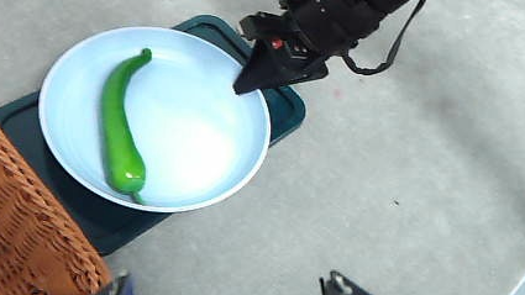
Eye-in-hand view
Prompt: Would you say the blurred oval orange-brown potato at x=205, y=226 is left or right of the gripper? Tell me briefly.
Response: I don't see the blurred oval orange-brown potato anywhere in the frame.

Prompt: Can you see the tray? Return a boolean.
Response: true

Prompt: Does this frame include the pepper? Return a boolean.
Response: true

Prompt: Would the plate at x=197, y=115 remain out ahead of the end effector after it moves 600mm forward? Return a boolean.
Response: false

